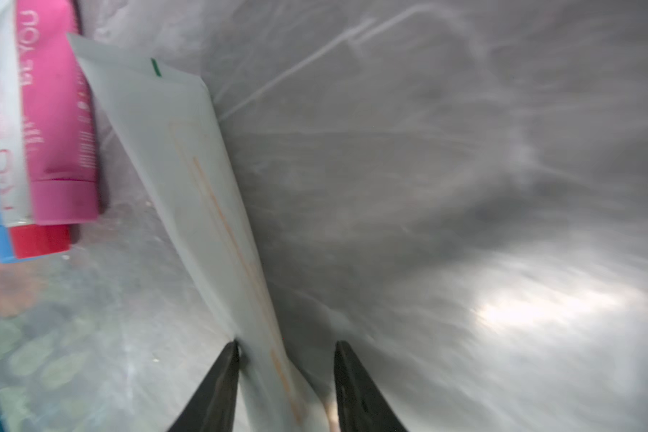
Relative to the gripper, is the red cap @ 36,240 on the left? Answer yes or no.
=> Yes
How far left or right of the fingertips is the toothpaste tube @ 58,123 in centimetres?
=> About 12.9 cm left.
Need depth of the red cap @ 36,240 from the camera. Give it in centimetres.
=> 14.8 cm from the camera.
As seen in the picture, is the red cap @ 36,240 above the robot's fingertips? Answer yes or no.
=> Yes.
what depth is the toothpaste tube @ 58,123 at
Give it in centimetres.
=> Depth: 13.3 cm.
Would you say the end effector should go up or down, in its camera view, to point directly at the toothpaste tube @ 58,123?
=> Up from the camera's view.
